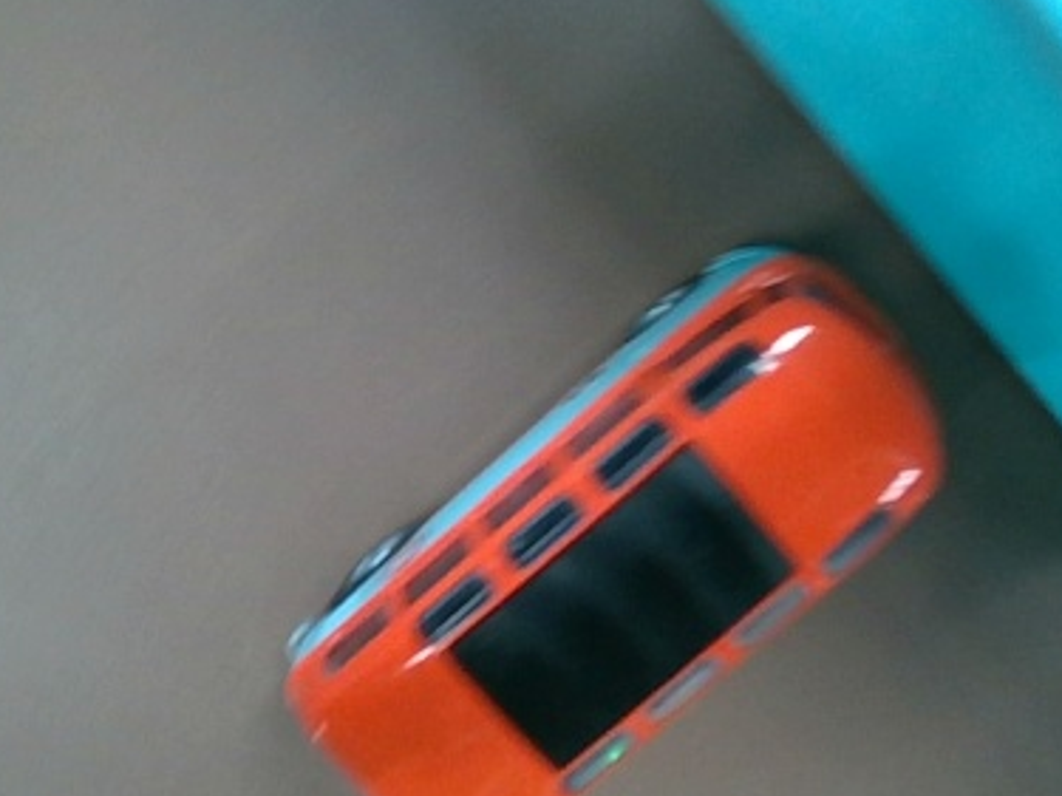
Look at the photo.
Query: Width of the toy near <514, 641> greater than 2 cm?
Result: Yes.
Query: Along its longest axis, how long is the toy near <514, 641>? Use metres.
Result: 0.113 m.
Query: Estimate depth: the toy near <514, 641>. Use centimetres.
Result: 17.0 cm.
